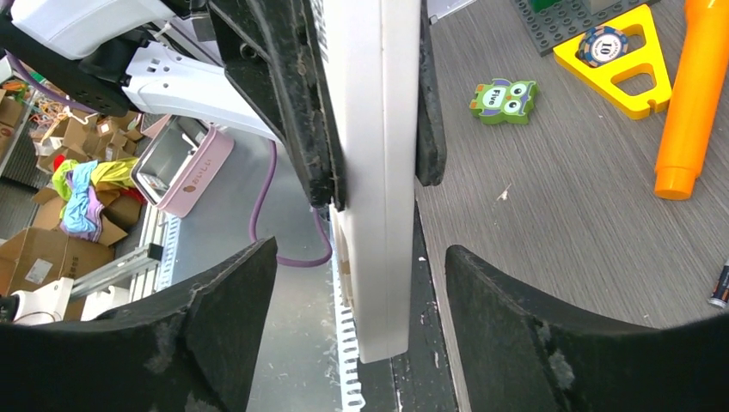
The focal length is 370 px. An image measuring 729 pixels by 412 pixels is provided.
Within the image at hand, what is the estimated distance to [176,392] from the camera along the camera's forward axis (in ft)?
0.238

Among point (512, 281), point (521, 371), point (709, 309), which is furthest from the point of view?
point (709, 309)

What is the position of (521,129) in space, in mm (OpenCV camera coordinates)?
(179, -91, 428)

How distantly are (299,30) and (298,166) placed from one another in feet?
0.101

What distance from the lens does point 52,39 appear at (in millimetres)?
316

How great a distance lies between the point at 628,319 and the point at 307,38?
1.155 ft

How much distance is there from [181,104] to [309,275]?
0.841ft

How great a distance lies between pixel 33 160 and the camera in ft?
10.253

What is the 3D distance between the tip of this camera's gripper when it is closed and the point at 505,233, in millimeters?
284

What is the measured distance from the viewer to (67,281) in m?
0.756

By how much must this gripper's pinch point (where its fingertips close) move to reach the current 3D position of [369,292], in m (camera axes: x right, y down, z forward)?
(0.004, 0.009, -0.036)

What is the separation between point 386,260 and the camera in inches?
4.22

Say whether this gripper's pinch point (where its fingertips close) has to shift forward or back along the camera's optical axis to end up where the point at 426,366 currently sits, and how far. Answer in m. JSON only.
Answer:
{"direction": "forward", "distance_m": 0.228}

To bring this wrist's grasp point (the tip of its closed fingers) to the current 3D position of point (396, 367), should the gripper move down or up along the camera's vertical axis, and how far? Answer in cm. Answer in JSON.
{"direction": "down", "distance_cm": 15.3}

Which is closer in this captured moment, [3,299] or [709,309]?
[709,309]

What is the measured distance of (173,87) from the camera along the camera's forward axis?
0.375 meters

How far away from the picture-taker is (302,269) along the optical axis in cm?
50.8

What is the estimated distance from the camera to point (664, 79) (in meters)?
0.354

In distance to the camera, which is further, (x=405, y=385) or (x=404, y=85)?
(x=405, y=385)

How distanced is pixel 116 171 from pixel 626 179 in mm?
2606

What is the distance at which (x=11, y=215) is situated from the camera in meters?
2.921

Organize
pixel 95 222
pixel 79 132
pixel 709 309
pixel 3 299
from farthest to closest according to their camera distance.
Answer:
pixel 79 132 → pixel 95 222 → pixel 3 299 → pixel 709 309

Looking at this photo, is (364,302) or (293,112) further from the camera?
(364,302)

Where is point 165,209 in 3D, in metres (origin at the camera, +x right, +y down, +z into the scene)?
(-0.365, 0.003, 0.670)

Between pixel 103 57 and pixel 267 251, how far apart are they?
0.356m

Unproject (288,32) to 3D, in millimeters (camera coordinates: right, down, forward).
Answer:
(-18, -40, 84)

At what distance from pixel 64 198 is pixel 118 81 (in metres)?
2.640
